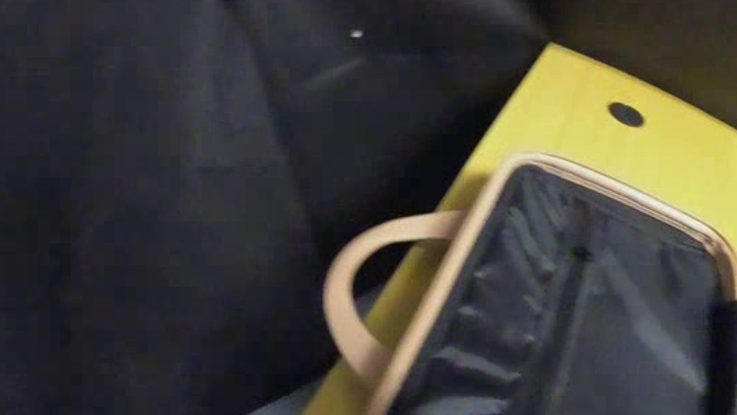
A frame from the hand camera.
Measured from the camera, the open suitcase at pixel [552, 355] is 259 mm away.
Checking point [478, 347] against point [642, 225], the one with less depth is point [478, 347].
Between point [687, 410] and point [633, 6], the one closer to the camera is point [687, 410].
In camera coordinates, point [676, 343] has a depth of 258 mm.
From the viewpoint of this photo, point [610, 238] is 310 mm away.
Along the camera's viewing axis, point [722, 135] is 485 mm out.
